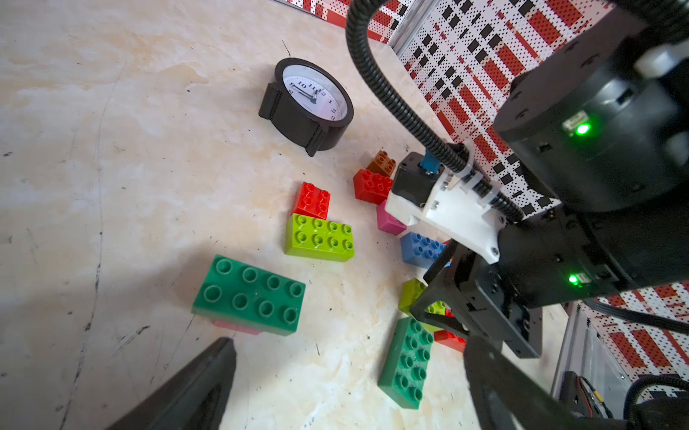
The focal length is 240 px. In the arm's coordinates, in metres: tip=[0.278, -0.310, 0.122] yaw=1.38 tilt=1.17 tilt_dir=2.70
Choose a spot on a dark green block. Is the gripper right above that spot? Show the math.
Dark green block: at (245, 296)
Where the gripper would land: (266, 373)
Gap right in the image ≈ -0.033 m
Gap up in the image ≈ 0.033 m
Image right, in the arm's axes = (cos(yaw), sin(yaw)) = (cos(1.38), sin(1.38)) = (0.190, 0.982)
Image up, in the arm's axes = (-sin(yaw), cos(yaw)) = (-0.982, 0.190)
Move = gap right × image right + gap up × image up = -0.033 × (0.190, 0.982) + 0.033 × (-0.982, 0.190) = (-0.039, -0.026) m
New position = tip + move = (0.278, -0.310) + (-0.039, -0.026) = (0.239, -0.336) m
Length of the move = √((-0.039)² + (-0.026)²) = 0.047 m
Lined up (within 0.02 m)? 0.047 ≥ 0.02, so no
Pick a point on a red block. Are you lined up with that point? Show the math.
Red block: at (371, 184)
Where the gripper would land: (266, 373)
Gap right in the image ≈ 0.083 m
Gap up in the image ≈ 0.186 m
Image right, in the arm's axes = (cos(yaw), sin(yaw)) = (cos(1.38), sin(1.38)) = (0.190, 0.982)
Image up, in the arm's axes = (-sin(yaw), cos(yaw)) = (-0.982, 0.190)
Move = gap right × image right + gap up × image up = 0.083 × (0.190, 0.982) + 0.186 × (-0.982, 0.190) = (-0.167, 0.117) m
New position = tip + move = (0.278, -0.310) + (-0.167, 0.117) = (0.111, -0.193) m
Length of the move = √((-0.167)² + 0.117²) = 0.204 m
Lined up (within 0.02 m)? 0.204 ≥ 0.02, so no
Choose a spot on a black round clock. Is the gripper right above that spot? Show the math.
Black round clock: at (309, 114)
Where the gripper would land: (266, 373)
Gap right in the image ≈ -0.012 m (measured parallel to the ground, though from here the point appears right of the landing spot)
Gap up in the image ≈ 0.224 m
Image right, in the arm's axes = (cos(yaw), sin(yaw)) = (cos(1.38), sin(1.38)) = (0.190, 0.982)
Image up, in the arm's axes = (-sin(yaw), cos(yaw)) = (-0.982, 0.190)
Move = gap right × image right + gap up × image up = -0.012 × (0.190, 0.982) + 0.224 × (-0.982, 0.190) = (-0.222, 0.031) m
New position = tip + move = (0.278, -0.310) + (-0.222, 0.031) = (0.056, -0.279) m
Length of the move = √((-0.222)² + 0.031²) = 0.224 m
Lined up (within 0.02 m)? 0.224 ≥ 0.02, so no
